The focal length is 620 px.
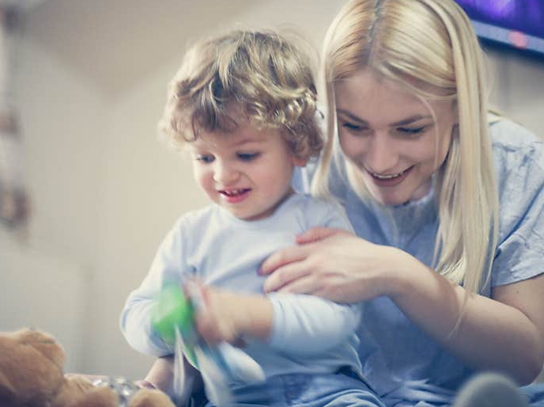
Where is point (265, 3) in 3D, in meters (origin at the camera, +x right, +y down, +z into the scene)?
(-0.01, -0.28, 0.90)

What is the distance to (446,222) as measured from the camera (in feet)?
2.44

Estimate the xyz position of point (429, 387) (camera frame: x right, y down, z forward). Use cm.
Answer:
(18, 21, 71)

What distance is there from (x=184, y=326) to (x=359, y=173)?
325 mm

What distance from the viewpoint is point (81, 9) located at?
0.92 m

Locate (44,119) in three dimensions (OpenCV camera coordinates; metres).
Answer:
(-0.34, -0.13, 0.94)

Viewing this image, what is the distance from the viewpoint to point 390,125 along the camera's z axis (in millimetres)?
732

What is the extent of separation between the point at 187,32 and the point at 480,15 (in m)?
0.43

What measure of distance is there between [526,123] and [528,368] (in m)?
0.56

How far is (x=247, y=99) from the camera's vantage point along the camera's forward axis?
70 centimetres

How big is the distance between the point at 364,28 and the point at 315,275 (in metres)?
0.31

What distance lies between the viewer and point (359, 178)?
0.79 m

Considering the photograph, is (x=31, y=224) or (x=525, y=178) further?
(x=31, y=224)

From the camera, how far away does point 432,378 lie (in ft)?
2.41

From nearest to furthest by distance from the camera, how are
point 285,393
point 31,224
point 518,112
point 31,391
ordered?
1. point 31,391
2. point 285,393
3. point 31,224
4. point 518,112

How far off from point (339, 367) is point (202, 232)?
227mm

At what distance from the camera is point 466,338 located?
27.0 inches

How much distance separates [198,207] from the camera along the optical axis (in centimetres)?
79

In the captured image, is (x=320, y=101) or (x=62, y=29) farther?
(x=62, y=29)

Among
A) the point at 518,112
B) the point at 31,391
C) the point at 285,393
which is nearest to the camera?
the point at 31,391

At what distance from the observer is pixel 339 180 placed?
81cm

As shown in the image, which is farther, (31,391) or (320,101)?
(320,101)

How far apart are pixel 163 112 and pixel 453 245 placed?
399 millimetres
